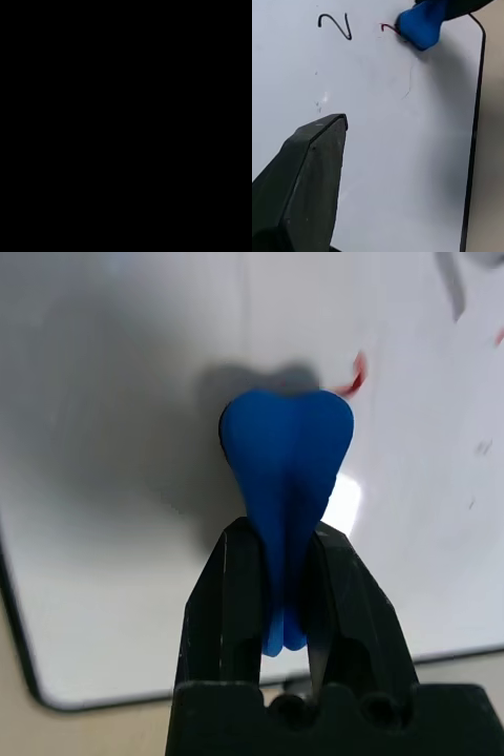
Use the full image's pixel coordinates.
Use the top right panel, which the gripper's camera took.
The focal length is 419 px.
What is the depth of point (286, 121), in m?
0.205
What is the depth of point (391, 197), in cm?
23.4
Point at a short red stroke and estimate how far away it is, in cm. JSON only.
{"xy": [392, 27], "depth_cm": 30.9}
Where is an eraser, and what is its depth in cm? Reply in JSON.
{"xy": [423, 23], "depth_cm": 31.2}
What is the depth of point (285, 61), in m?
0.221
